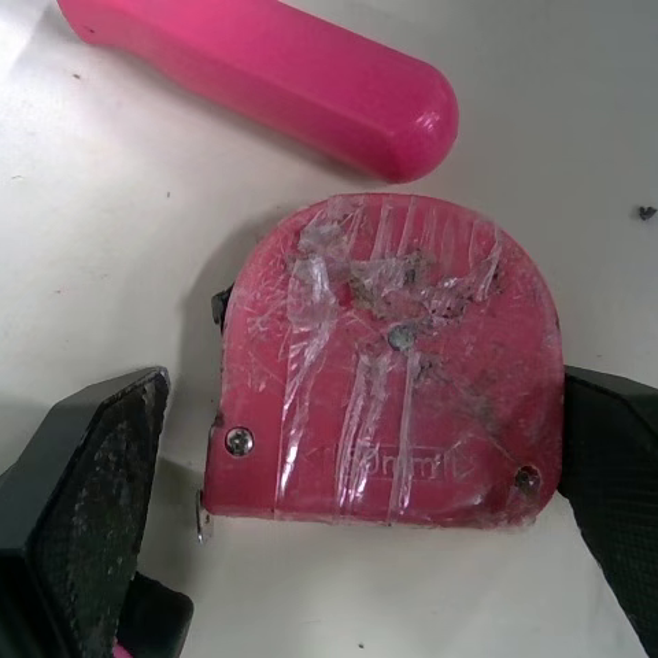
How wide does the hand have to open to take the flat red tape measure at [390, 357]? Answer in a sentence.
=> The width of the flat red tape measure at [390, 357] is 5.5cm.
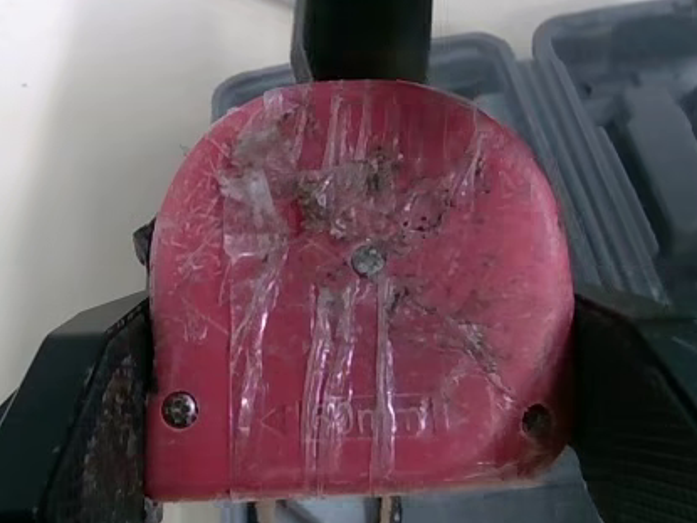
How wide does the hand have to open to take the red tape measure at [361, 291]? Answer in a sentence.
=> The width of the red tape measure at [361, 291] is 5.7cm.
